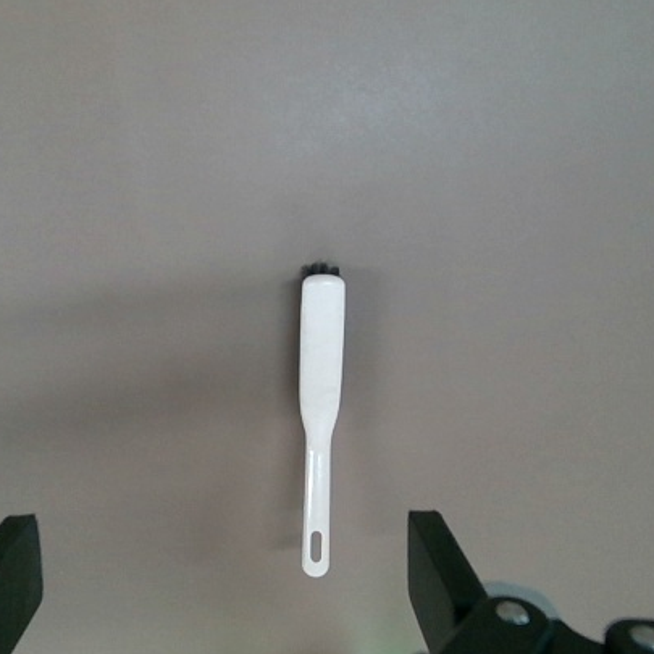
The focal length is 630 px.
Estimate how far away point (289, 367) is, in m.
0.62
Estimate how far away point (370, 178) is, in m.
0.58
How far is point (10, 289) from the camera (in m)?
0.61
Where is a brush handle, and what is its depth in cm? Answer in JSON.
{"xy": [317, 459], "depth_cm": 60.4}
